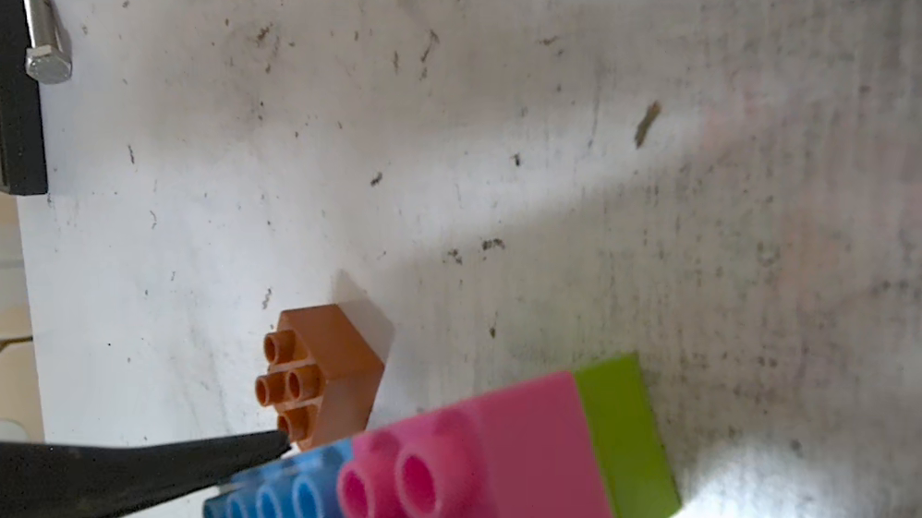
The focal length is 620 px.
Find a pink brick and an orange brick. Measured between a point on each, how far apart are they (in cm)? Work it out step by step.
Pink brick: pixel (475, 491), depth ≈ 8.1 cm
Orange brick: pixel (321, 379), depth ≈ 17.7 cm
Gap across the image ≈ 5.0 cm
Depth gap = 17.7 − 8.1 = 9.6 cm
Total distance = √(gap across the image² + depth gap²) = √(5.0² + 9.6²) = 10.8 cm
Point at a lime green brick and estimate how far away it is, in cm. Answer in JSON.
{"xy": [611, 383], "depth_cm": 11.8}
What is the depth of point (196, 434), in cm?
28.7
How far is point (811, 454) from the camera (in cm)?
10.4
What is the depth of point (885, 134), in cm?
9.2
